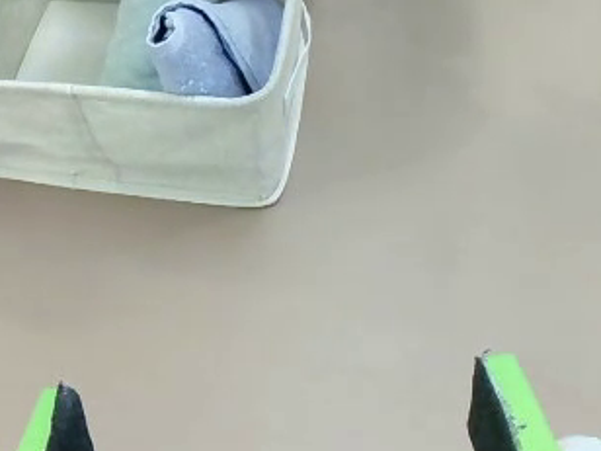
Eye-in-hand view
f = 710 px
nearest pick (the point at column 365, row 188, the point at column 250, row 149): The point at column 250, row 149.
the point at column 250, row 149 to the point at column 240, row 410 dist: 0.19 m.
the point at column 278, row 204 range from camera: 0.57 m.
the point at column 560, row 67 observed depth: 0.64 m.
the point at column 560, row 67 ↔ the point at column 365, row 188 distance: 0.24 m.
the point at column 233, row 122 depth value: 0.47 m.
